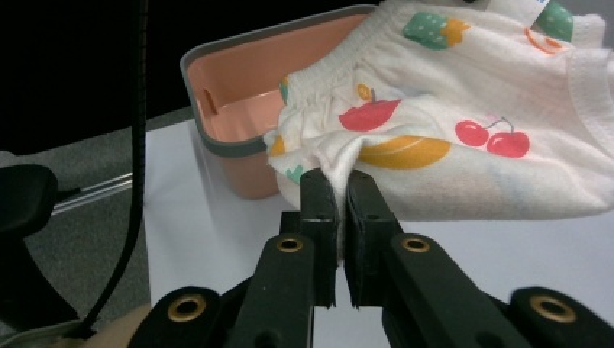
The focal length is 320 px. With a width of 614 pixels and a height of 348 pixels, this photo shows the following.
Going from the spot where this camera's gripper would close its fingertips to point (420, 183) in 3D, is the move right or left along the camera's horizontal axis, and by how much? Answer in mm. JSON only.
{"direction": "right", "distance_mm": 28}

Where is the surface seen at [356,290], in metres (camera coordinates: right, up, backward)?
(0.013, -0.030, -0.081)

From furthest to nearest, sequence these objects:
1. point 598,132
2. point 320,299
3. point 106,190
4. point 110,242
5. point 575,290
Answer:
point 106,190
point 110,242
point 575,290
point 598,132
point 320,299

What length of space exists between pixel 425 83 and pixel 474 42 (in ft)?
0.09

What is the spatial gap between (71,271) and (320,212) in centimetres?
127.7

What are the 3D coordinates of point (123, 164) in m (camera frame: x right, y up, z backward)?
(-0.783, 0.038, -1.343)

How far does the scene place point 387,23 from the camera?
0.549 ft

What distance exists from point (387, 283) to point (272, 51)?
0.39 m

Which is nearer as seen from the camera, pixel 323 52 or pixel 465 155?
pixel 465 155

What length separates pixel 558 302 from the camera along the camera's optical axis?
5.5cm

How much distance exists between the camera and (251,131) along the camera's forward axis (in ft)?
1.32

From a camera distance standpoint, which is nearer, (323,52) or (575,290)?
(575,290)

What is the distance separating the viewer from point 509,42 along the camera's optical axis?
0.421ft

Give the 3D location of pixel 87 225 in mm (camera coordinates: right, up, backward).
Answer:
(-811, -192, -1158)

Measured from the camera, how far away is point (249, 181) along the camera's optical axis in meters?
0.30

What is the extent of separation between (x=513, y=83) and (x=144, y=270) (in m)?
1.10

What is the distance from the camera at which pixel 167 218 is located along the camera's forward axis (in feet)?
1.08

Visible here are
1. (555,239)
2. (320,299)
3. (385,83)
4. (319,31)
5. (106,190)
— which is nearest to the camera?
(320,299)

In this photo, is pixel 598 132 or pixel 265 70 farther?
pixel 265 70

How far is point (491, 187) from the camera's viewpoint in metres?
0.10

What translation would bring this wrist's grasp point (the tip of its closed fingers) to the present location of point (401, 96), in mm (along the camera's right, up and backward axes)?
(35, 42, -31)

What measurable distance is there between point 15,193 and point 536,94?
0.41m

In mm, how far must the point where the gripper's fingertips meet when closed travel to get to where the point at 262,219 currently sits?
214

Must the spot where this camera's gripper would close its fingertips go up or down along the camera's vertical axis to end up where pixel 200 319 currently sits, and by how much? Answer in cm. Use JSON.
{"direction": "down", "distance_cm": 1.9}

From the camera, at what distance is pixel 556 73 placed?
112 mm

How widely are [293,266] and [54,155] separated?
1782mm

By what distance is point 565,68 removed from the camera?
0.11 metres
